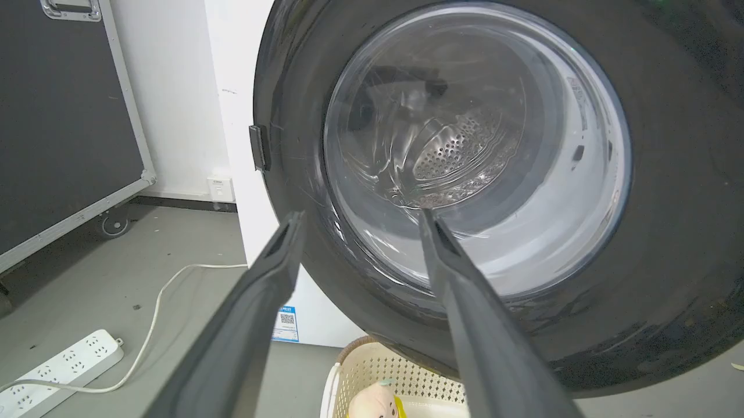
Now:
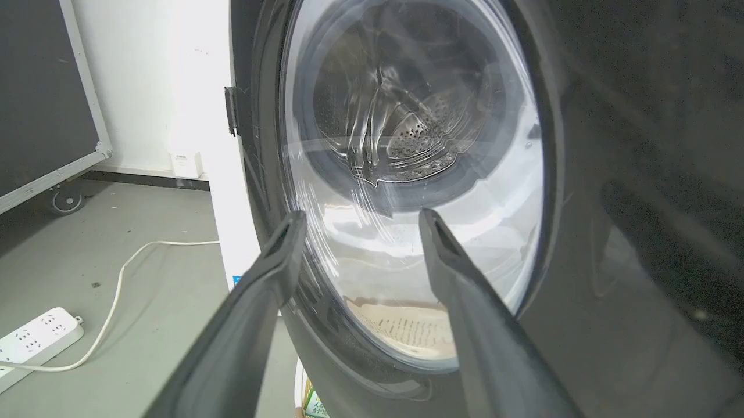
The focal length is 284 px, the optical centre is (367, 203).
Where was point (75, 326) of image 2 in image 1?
[116, 348]
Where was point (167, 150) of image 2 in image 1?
[204, 176]
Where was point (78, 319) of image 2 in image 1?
[118, 341]
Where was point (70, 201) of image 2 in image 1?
[117, 225]
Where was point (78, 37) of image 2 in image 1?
[126, 75]
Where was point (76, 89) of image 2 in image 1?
[124, 123]
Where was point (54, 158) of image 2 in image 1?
[103, 187]
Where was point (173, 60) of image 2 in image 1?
[210, 92]
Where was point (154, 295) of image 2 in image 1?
[189, 318]
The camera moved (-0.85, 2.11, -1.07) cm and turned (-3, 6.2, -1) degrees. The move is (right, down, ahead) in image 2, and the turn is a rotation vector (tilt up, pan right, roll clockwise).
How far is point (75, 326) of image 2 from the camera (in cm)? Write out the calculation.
Match in image 1: (116, 348)
Lens distortion: too large to triangulate
Estimated depth ≈ 54.5 cm
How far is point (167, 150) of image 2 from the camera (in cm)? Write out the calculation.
Match in image 1: (204, 176)
Lens distortion: small
Without the rotation = (204, 176) rotated by (3, -6.2, 1) degrees = (160, 155)
Disparity in x = 160 - 167 = -7 px, too small to triangulate
Estimated depth ≈ 99.6 cm
